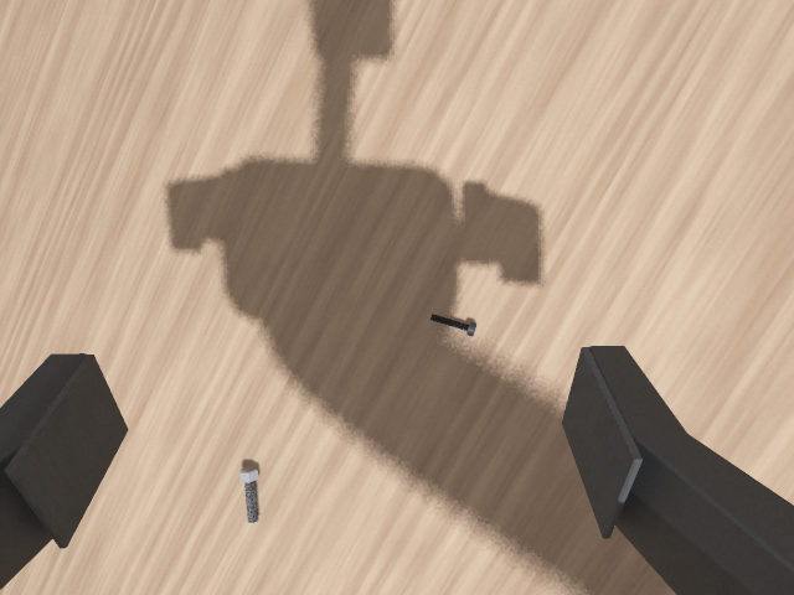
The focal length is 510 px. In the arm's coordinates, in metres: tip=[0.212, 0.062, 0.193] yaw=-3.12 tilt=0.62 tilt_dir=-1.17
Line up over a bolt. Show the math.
Bolt: pixel (455, 324)
Spot straight below the gripper: (441, 326)
Gap right in the image ≈ 0.006 m
Gap up in the image ≈ 0.001 m
Image right, in the arm's axes = (cos(yaw), sin(yaw)) = (cos(-3.12), sin(-3.12)) = (-1.000, -0.022)
Image up, in the arm's axes = (-sin(yaw), cos(yaw)) = (0.022, -1.000)
Move = gap right × image right + gap up × image up = 0.006 × (-1.000, -0.022) + 0.001 × (0.022, -1.000) = (-0.006, -0.001) m
Goal = tip + move = (0.212, 0.062) + (-0.006, -0.001) = (0.206, 0.061) m
Length of the move = √((-0.006)² + (-0.001)²) = 0.006 m
Lined up before moving (within 0.02 m)? 0.006 < 0.02, so yes
